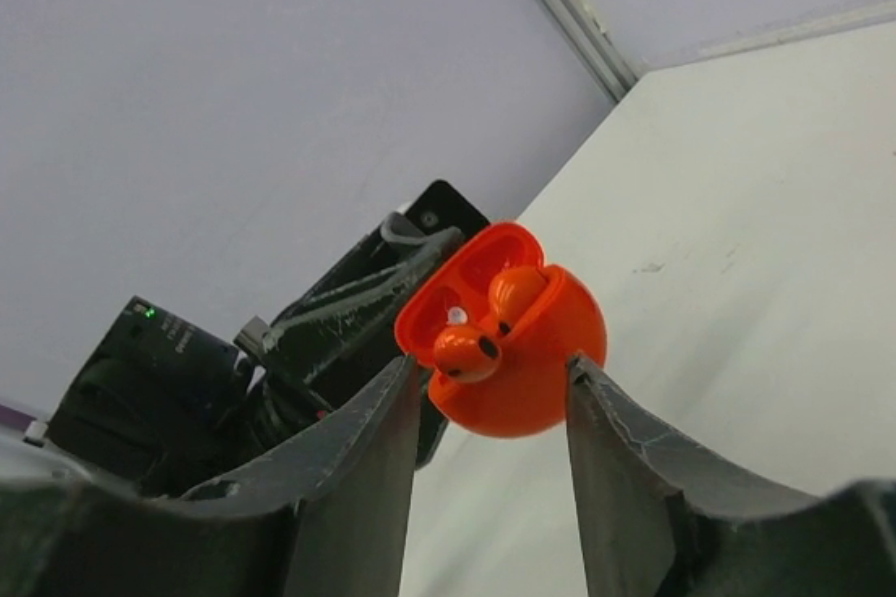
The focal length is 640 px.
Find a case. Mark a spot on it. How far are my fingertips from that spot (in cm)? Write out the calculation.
Where the fingertips would meet: at (492, 367), depth ≈ 14.9 cm
Case: at (526, 375), depth ≈ 15.3 cm
Ahead = object depth - fingertip depth = 15.3 - 14.9 = 0.4 cm
Right of the fingertips ≈ 0.8 cm
Down from the fingertips ≈ 0.2 cm
Distance = sqrt(ahead^2 + right^2 + down^2) = sqrt(0.4^2 + 0.8^2 + 0.2^2) = 0.9 cm
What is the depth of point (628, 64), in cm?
76.5
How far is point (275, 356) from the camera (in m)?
0.207
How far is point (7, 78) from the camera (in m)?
0.544
